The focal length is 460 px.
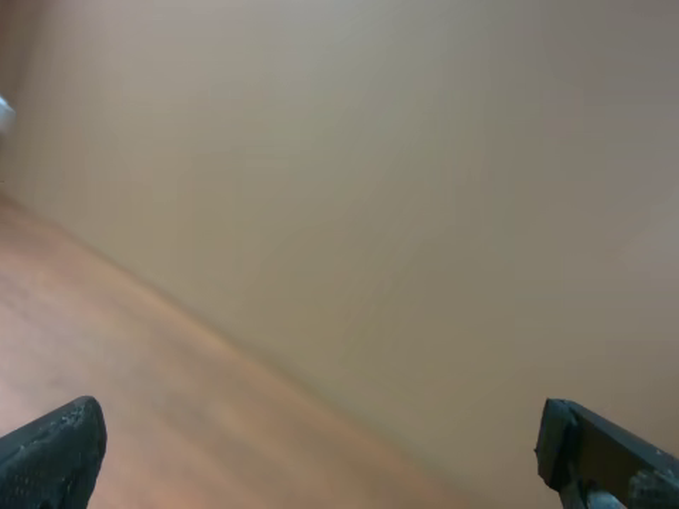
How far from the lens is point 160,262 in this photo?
81.8 centimetres

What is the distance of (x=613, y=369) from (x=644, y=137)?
0.948 ft

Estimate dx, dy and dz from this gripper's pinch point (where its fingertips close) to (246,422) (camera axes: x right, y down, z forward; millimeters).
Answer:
(-114, 175, 477)

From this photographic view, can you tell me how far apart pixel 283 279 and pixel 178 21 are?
0.480 m

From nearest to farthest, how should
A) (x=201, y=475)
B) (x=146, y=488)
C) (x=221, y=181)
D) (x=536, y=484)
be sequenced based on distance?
(x=146, y=488) → (x=201, y=475) → (x=536, y=484) → (x=221, y=181)

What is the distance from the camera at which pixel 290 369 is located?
738 mm

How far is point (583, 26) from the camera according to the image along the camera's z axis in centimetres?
57.5

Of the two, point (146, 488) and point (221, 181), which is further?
point (221, 181)

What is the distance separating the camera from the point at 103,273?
2.585 ft

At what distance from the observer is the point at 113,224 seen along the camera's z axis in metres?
0.850

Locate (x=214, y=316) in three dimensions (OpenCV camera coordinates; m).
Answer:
(-0.215, 0.106, 0.784)

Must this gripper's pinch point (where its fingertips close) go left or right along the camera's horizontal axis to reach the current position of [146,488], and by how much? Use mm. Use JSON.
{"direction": "left", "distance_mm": 175}

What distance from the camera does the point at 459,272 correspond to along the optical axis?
64.1 cm

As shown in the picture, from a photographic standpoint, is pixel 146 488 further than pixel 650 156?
No

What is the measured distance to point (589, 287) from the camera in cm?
58.8

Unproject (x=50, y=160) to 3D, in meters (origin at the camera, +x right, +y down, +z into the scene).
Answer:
(-0.579, -0.188, 0.899)

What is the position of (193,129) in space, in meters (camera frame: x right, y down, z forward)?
(-0.251, -0.214, 0.779)

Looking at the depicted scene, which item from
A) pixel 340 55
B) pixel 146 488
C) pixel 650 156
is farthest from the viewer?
pixel 340 55

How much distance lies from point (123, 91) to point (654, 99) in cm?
82.8

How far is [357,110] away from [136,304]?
0.463 meters

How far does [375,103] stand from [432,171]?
131mm

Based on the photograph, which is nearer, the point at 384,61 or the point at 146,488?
the point at 146,488

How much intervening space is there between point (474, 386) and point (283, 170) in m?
0.428

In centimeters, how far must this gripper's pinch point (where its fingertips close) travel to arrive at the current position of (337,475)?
51.1

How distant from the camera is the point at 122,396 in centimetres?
51.4

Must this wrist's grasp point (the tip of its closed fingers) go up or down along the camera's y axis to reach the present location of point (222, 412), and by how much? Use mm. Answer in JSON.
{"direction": "down", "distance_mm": 162}

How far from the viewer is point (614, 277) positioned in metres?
0.578
